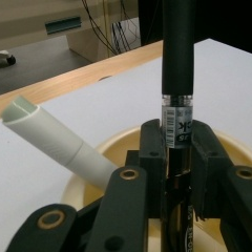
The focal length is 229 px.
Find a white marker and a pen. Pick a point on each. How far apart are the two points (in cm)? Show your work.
White marker: at (49, 138), depth: about 8.0 cm
Pen: at (177, 63), depth: about 8.3 cm
Difference across the image: about 5.3 cm
Depth difference = 8.3 - 8.0 = 0.3 cm
Straight-line distance = sqrt(difference across the image^2 + depth difference^2) = sqrt(5.3^2 + 0.3^2) = 5.3 cm
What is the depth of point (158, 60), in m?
0.417
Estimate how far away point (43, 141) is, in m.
0.080
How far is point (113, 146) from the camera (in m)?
0.115
